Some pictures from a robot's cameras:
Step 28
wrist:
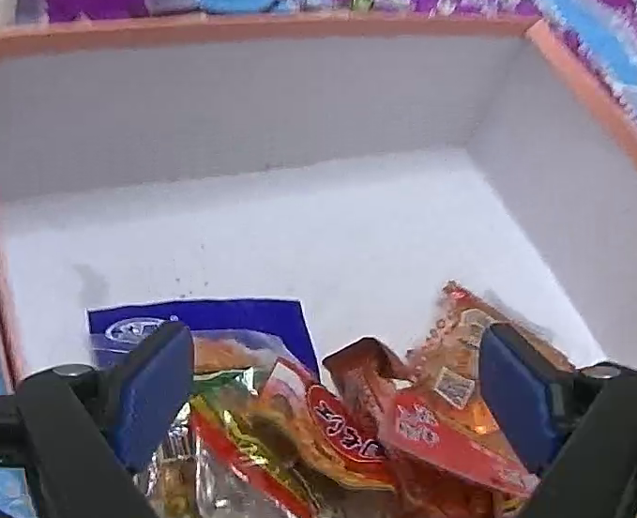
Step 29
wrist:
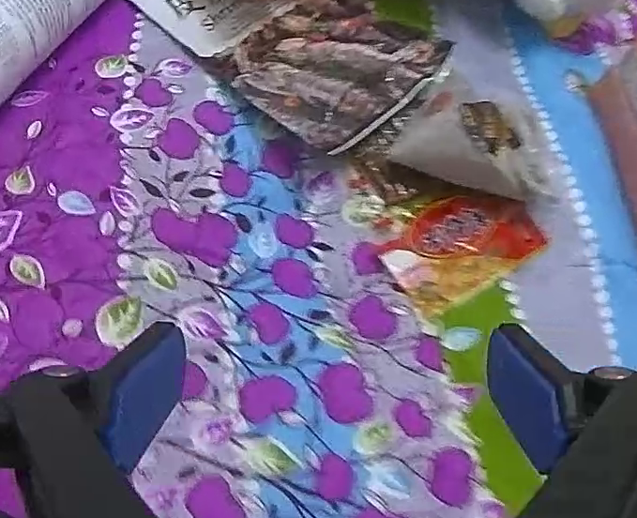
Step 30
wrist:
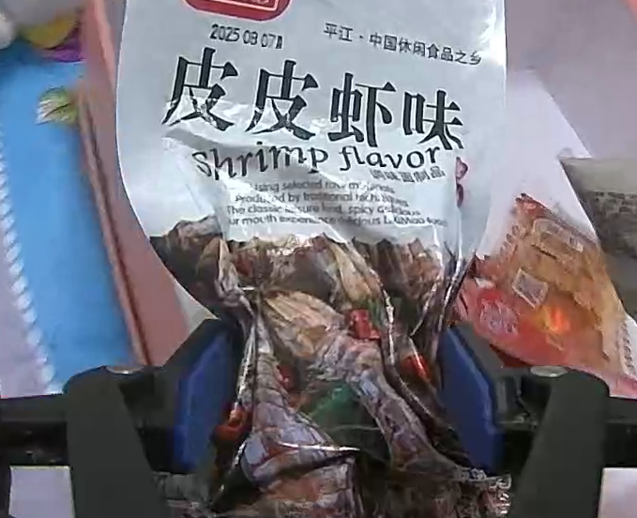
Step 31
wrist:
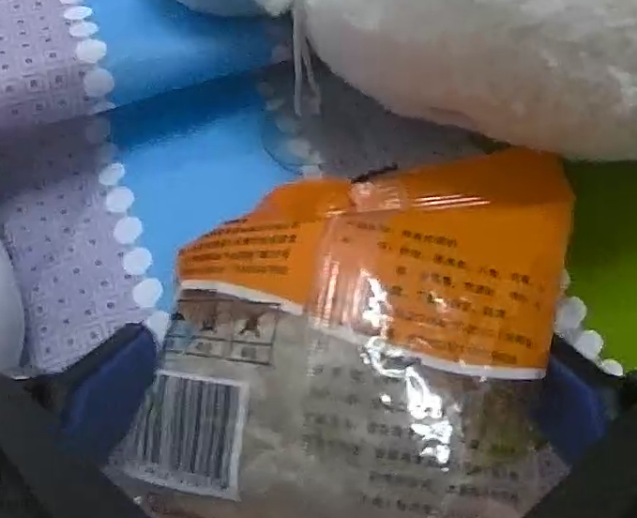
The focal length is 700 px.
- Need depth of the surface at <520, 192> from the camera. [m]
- Roughly 0.144 m
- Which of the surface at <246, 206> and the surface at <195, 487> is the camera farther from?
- The surface at <246, 206>
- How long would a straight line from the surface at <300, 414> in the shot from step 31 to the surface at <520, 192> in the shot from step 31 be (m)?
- Roughly 0.064 m
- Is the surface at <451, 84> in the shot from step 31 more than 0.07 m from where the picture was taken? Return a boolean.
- True
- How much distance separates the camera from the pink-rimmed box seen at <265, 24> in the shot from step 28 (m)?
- Roughly 0.326 m
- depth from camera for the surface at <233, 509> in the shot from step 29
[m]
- Roughly 0.241 m
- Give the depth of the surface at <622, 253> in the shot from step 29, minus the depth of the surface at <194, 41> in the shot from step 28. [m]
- 0.051 m
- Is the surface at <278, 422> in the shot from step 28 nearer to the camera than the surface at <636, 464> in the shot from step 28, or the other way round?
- The surface at <636, 464> in the shot from step 28
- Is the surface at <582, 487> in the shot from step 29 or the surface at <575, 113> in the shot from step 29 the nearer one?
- The surface at <582, 487> in the shot from step 29
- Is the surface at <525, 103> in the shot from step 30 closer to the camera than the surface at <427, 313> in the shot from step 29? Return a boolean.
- False
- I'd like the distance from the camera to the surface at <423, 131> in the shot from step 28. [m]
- Roughly 0.456 m
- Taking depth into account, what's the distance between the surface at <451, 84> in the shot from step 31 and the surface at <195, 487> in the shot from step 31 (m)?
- Roughly 0.092 m
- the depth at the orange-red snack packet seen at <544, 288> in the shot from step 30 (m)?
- Roughly 0.363 m
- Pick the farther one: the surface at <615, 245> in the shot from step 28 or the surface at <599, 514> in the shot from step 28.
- The surface at <615, 245> in the shot from step 28
